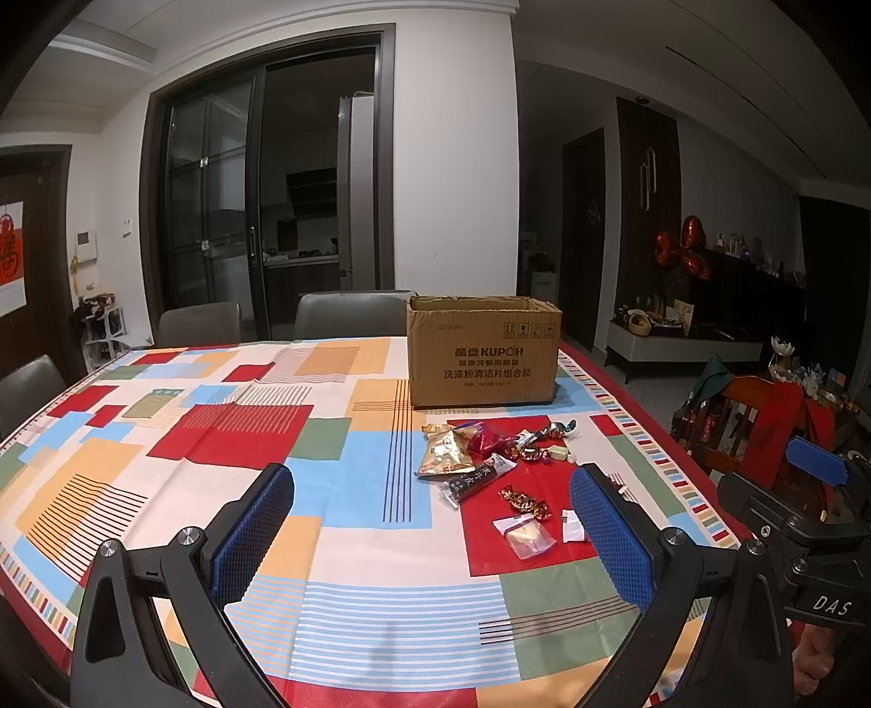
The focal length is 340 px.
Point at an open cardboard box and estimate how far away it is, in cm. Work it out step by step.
Pixel: (483, 352)
Endpoints: (408, 353), (557, 353)
Size in the image = 557 - 408 = 149 px
Actual size: about 23.1 cm
Depth = focal length * actual size / size in the image = 340 * 23.1 / 149 = 52.7 cm
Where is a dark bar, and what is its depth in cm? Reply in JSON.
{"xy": [477, 480], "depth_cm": 35.2}
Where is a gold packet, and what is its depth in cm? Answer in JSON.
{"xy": [444, 455], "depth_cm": 37.4}
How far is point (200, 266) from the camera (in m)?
1.546
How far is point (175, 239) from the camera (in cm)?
146.3
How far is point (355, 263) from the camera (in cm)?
171.5
